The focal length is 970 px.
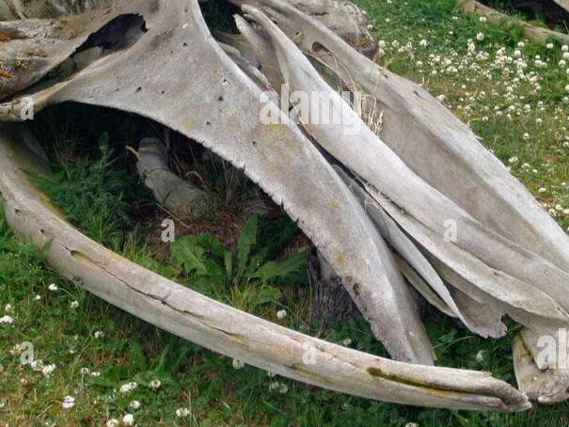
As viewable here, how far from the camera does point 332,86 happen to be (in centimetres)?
441

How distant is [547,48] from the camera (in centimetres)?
737

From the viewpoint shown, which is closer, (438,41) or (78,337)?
(78,337)

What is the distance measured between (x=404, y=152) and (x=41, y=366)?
1815mm

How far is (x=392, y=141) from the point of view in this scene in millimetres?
4231

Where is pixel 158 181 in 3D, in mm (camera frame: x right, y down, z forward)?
(-637, -161, 4905)

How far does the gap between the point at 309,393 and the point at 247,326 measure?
28.6 inches

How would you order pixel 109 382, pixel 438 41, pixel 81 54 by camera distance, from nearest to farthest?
1. pixel 109 382
2. pixel 81 54
3. pixel 438 41

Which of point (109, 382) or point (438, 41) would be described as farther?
point (438, 41)

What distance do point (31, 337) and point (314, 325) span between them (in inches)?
50.6

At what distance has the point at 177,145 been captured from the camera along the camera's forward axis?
5079 mm

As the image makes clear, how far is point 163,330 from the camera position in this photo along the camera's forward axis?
4338mm

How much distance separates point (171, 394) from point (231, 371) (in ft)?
0.88

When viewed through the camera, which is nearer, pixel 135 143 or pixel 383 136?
pixel 383 136

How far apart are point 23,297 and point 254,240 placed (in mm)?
1124

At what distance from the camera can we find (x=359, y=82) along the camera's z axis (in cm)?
444

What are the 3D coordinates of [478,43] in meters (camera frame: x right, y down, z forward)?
(1.55, -1.36, 7.63)

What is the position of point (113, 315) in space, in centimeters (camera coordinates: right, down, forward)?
(-78, 46, 445)

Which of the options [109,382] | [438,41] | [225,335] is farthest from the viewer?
[438,41]

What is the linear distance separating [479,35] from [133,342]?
4468 mm

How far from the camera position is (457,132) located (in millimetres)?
4322

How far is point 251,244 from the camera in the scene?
4441 mm

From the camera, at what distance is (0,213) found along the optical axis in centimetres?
507
